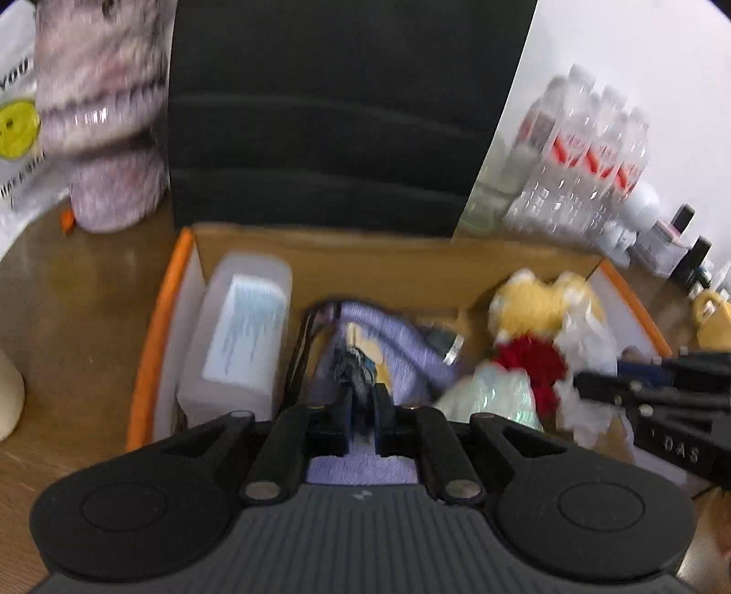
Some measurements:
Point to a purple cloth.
x=402, y=347
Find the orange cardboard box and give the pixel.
x=151, y=338
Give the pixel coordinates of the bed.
no bed in view
